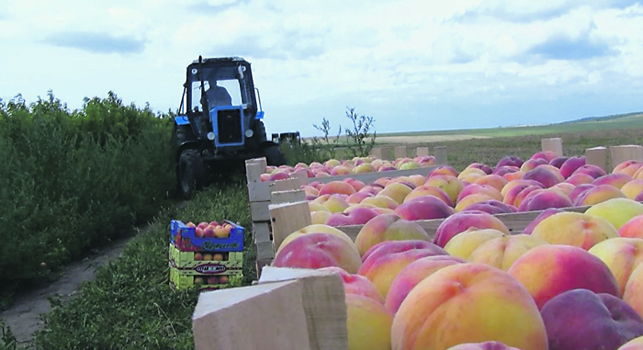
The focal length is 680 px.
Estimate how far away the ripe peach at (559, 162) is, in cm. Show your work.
Edges: (549, 163), (568, 157)
Real span ≈ 14.2 cm
Span in the image = √((568 - 549)² + (163 - 157)²) = 20 px
Depth = focal length · real span / span in the image = 680 · 14.2 / 20 = 482.8 cm
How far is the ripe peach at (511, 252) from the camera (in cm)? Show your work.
Edges: (467, 259), (546, 242)
Real span ≈ 19.9 cm
Span in the image = √((546 - 467)² + (259 - 242)²) = 81 px
Depth = focal length · real span / span in the image = 680 · 19.9 / 81 = 167.1 cm
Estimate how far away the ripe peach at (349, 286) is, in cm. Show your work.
Edges: (320, 270), (377, 290)
Real span ≈ 12.5 cm
Span in the image = √((377 - 320)² + (290 - 270)²) = 60 px
Depth = focal length · real span / span in the image = 680 · 12.5 / 60 = 141.7 cm
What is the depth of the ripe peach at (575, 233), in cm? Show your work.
Edges: (539, 222), (618, 236)
Real span ≈ 22.6 cm
Span in the image = √((618 - 539)² + (236 - 222)²) = 80 px
Depth = focal length · real span / span in the image = 680 · 22.6 / 80 = 192.1 cm
